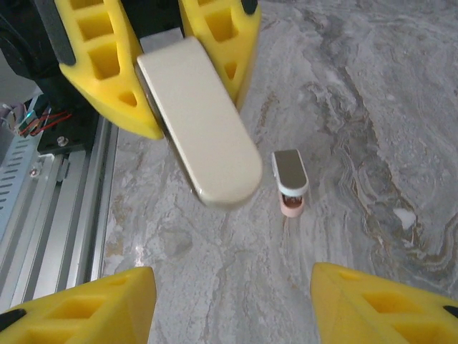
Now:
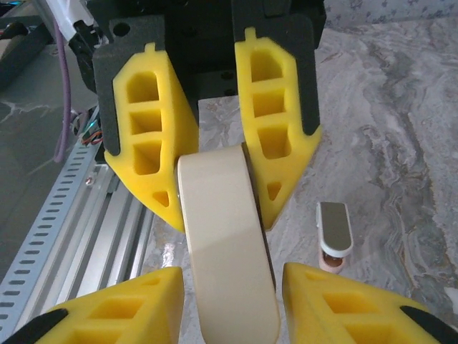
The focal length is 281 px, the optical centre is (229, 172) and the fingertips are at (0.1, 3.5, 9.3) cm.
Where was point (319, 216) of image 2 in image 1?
[274, 163]
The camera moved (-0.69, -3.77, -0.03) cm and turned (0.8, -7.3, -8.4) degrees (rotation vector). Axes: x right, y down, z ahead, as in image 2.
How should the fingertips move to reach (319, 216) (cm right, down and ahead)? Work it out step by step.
Match in image 1: (274, 163)
Lens distortion: small
Without the rotation = (274, 163) rotated by (-0.8, 7.3, 8.4) degrees = (312, 176)
Shift in y = 176 - 216 = -40 px
Pixels from centre = 176 - 172 = 4 px
Depth = (focal length × move down - pixels from centre × move ahead) / shift = (281 × (-3.77) - 4 × (-0.03)) / (-40) = (-1059.37 - (-0.12)) / (-40) = -1059.25 / (-40) = 26.5 cm
Right of the camera = (x - centre x) × depth / focal length = (319 - 229) × 26.5 / 281 = 8.5 cm
Down from the camera = (y - centre y) × depth / focal length = (216 - 172) × 26.5 / 281 = 4.1 cm
From the fingertips = (right, down, depth) - fingertips = (8.5, 4.1, 26.5) - (0.1, 3.5, 9.3) = (8.4, 0.6, 17.2) cm
Is that point where the fingertips would close? no
